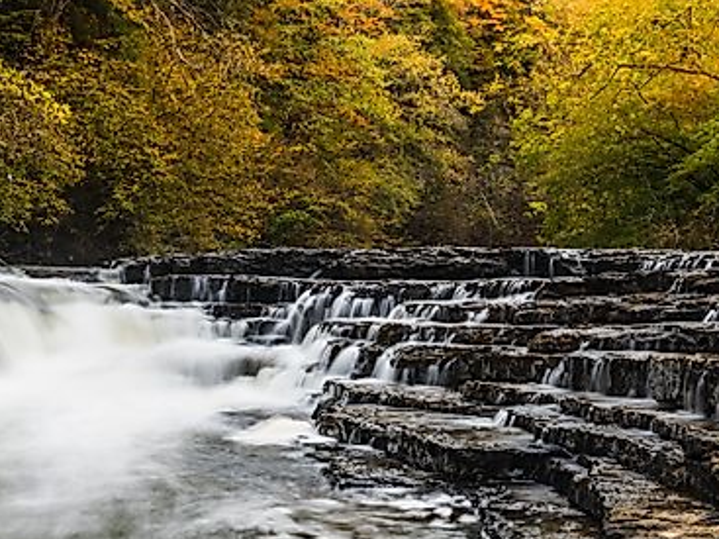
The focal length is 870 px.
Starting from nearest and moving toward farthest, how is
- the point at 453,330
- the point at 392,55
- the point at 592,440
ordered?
the point at 592,440 < the point at 453,330 < the point at 392,55

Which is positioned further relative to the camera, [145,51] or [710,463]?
[145,51]

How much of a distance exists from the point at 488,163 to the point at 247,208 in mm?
10519

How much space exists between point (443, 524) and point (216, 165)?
14231 mm

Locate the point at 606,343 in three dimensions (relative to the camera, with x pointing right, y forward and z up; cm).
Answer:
(180, 636, -55)

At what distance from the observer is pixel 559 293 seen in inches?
381

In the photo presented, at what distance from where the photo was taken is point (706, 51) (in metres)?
16.1

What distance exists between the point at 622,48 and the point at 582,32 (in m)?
2.02

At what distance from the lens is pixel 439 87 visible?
23.3m

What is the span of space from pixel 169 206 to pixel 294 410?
11677mm

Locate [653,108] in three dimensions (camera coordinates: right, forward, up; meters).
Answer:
(5.56, 16.72, 3.03)

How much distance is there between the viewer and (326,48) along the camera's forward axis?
20989mm

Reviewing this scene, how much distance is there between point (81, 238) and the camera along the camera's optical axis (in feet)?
65.2

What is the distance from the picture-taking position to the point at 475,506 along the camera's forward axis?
4353 mm

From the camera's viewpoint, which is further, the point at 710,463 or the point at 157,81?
the point at 157,81

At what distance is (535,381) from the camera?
630 centimetres

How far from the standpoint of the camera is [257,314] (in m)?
11.3

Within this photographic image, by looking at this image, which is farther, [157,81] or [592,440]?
[157,81]

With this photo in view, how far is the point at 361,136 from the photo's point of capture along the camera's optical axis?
22.3 metres

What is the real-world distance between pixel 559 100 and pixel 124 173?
354 inches

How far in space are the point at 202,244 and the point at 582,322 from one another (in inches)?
501

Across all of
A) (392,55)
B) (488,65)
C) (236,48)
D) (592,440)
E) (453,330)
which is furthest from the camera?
(488,65)

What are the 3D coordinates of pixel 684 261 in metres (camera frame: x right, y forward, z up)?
(4.07, 10.98, 0.09)
